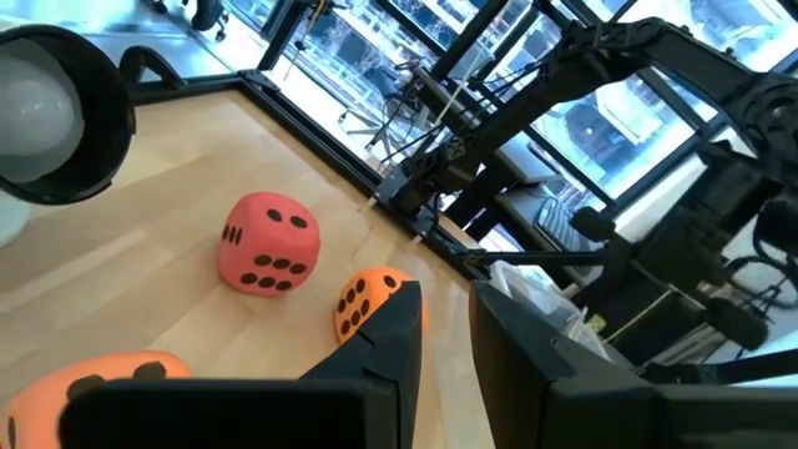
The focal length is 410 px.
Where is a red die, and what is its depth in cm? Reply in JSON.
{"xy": [269, 245], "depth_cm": 41.5}
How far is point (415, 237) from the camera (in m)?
0.806
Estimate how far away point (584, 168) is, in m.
3.360
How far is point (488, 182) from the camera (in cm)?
138.9
